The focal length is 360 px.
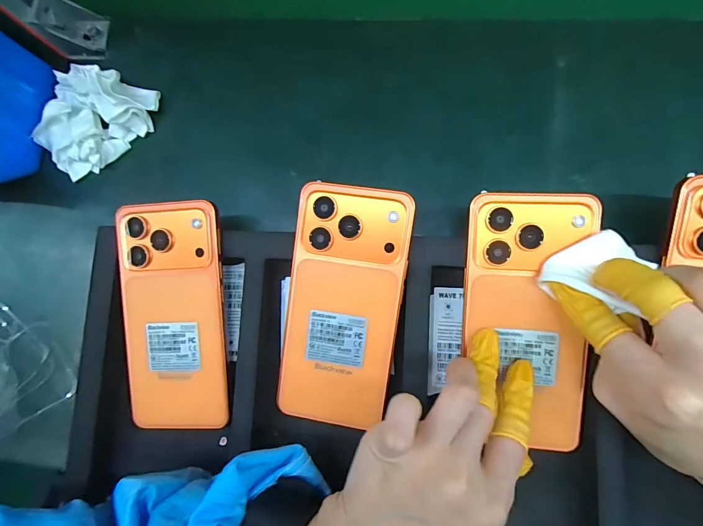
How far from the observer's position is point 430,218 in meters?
0.28

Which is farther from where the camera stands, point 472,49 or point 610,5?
point 610,5

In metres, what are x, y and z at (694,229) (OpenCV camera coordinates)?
(0.199, -0.019, 0.210)

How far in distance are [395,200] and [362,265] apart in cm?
4.8

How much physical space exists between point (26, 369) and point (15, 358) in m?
0.01

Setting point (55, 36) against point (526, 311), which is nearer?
point (526, 311)

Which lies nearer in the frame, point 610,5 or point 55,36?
point 55,36

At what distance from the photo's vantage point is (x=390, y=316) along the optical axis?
24.2 centimetres

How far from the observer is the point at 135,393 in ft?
0.88

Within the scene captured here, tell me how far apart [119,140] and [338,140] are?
7.51 inches

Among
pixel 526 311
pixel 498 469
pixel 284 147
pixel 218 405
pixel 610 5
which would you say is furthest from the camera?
pixel 610 5

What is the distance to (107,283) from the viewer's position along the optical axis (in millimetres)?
275

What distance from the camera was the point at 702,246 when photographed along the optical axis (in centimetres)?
21.0

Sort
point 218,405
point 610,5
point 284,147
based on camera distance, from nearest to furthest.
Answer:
point 218,405 → point 284,147 → point 610,5

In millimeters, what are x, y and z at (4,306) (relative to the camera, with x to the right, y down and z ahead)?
(-298, 37, 312)

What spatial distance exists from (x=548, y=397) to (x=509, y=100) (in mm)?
211

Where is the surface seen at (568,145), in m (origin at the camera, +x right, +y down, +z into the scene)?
(0.159, -0.086, 0.266)

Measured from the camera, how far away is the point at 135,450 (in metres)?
0.27

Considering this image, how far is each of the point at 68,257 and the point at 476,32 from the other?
0.39m

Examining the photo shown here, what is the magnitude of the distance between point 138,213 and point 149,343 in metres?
0.09

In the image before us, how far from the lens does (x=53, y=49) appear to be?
312mm

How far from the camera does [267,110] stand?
295mm

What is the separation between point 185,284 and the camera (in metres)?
0.26
